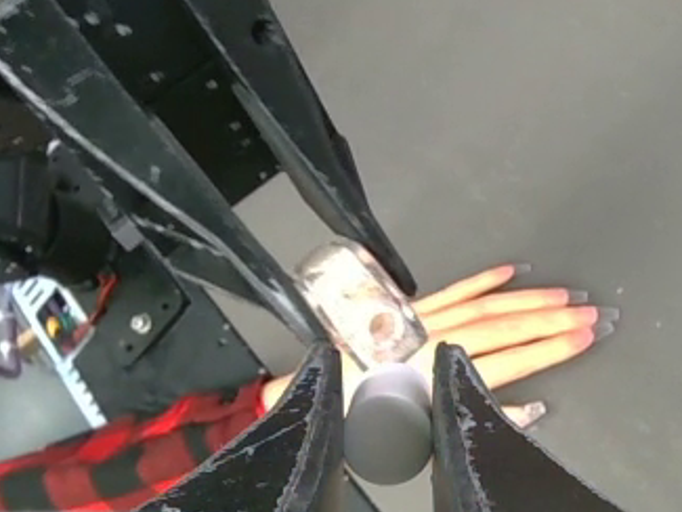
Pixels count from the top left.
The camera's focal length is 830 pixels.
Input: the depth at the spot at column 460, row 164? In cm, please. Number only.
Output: 51.7
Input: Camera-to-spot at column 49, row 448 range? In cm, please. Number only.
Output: 58.9
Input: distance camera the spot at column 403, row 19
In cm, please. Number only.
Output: 56.2
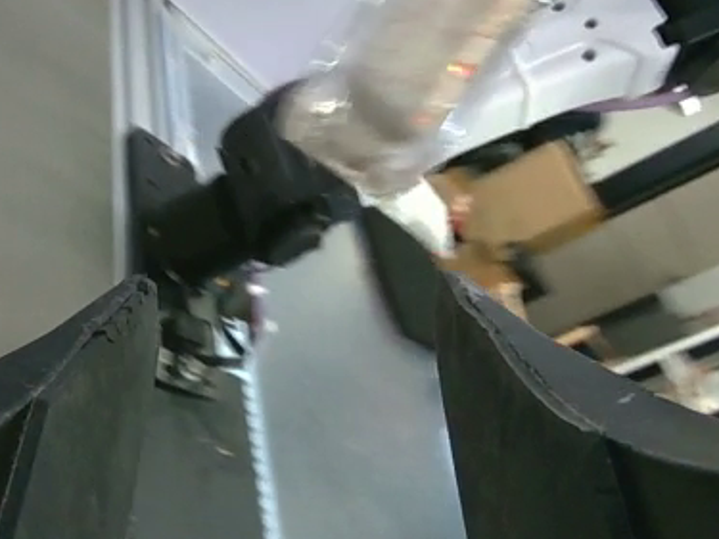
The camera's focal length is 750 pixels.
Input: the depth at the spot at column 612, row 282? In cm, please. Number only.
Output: 446.2
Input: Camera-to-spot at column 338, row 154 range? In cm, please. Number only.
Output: 9.9
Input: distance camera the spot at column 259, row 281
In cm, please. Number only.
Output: 60.3
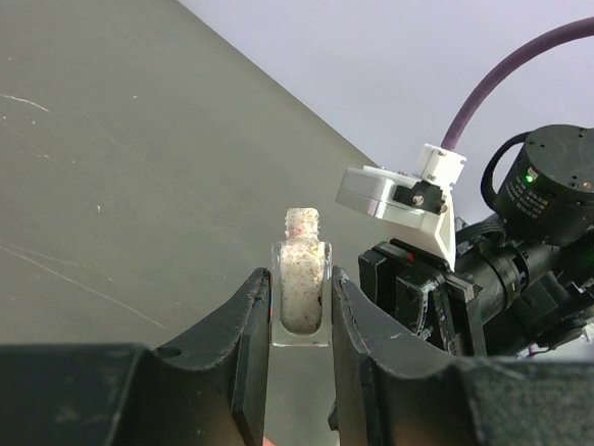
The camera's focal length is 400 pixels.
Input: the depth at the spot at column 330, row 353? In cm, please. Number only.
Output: 37.1
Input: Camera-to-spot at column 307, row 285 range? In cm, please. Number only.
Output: 12.7
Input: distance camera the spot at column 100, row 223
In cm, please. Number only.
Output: 32.9
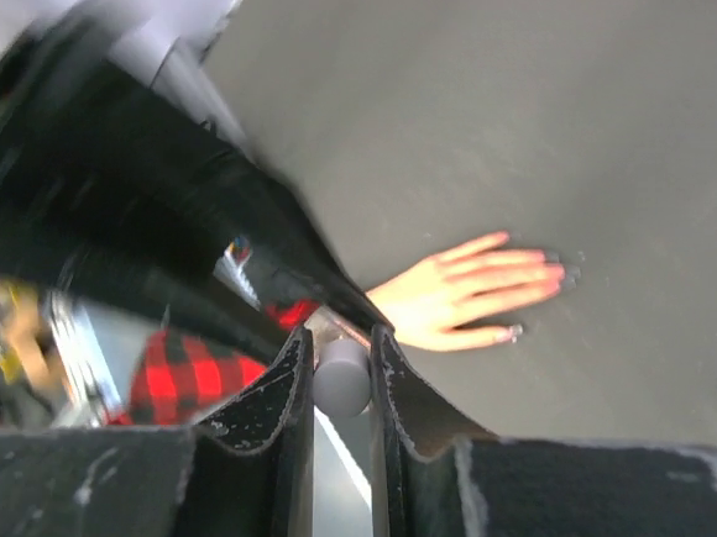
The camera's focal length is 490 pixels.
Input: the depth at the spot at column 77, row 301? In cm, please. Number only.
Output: 13.0
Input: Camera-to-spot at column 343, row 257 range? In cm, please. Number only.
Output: 53.4
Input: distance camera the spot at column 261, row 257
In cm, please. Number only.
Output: 14.7
